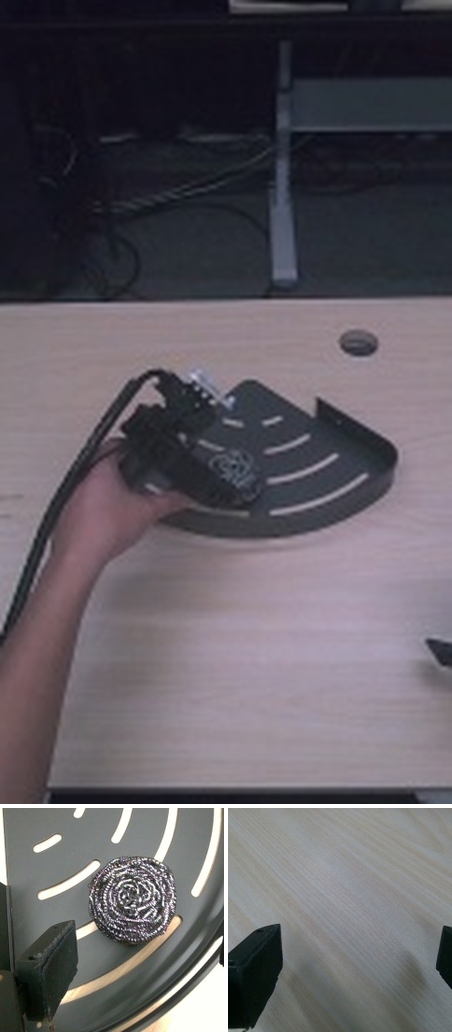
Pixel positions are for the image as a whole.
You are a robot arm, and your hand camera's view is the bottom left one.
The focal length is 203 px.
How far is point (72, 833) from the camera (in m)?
0.17
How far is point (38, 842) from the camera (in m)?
0.17
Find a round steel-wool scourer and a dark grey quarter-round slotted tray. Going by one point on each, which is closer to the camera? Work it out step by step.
Round steel-wool scourer: at (133, 901), depth ≈ 12.1 cm
Dark grey quarter-round slotted tray: at (223, 864), depth ≈ 17.3 cm
Depths: 12.1 < 17.3
Answer: round steel-wool scourer
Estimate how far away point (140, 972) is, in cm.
15.4
